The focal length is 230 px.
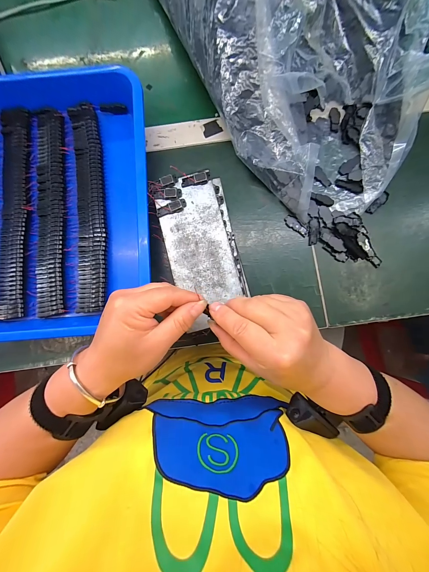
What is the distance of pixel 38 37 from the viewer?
0.386 metres

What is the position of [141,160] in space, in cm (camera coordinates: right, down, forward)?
(-9.6, -16.4, 29.9)

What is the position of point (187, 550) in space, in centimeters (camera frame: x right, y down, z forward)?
(-1.8, 18.0, 15.5)

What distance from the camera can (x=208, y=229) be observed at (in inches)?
11.56

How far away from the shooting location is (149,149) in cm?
34.9

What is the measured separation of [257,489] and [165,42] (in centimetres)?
62.3

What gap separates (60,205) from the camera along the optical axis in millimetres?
323

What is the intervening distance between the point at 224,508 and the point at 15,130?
0.531 meters

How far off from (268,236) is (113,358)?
0.829 feet

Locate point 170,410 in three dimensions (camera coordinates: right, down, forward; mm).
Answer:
(-47, 130, 240)

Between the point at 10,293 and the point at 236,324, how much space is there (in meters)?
0.323

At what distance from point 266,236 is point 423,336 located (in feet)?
2.068

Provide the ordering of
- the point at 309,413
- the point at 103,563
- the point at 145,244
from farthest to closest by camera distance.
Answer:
the point at 145,244 > the point at 309,413 > the point at 103,563

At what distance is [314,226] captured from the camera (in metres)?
0.329

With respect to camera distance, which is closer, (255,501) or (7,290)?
(255,501)

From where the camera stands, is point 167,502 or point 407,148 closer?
point 167,502

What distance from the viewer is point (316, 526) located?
6.54 inches

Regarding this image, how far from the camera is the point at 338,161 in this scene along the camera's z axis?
34.1 cm

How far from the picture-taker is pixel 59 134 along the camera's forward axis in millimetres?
335

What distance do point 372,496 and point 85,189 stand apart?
0.466 metres

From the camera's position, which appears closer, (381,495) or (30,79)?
(381,495)

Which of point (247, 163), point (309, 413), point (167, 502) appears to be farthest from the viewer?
point (247, 163)

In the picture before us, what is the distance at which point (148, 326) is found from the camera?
0.190m
